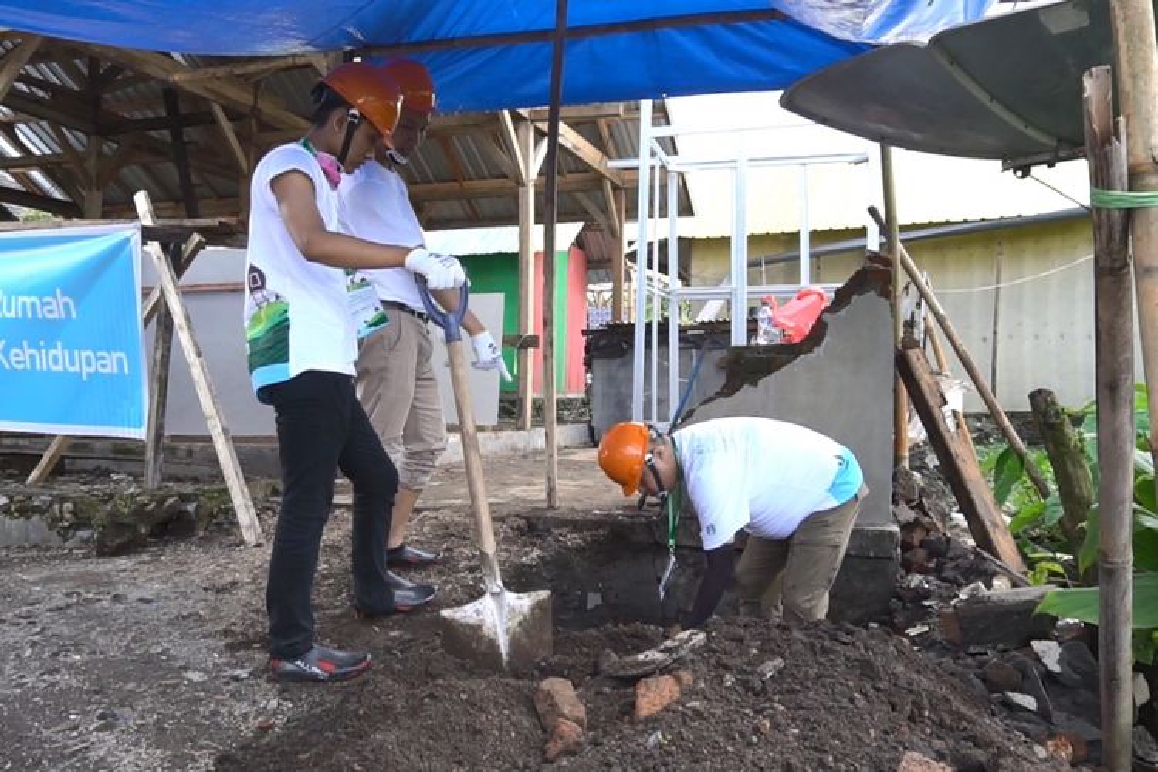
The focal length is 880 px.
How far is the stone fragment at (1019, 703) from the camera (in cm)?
252.9
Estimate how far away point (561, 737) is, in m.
2.06
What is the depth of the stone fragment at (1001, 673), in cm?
264.3
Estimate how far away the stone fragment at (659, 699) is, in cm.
218.8
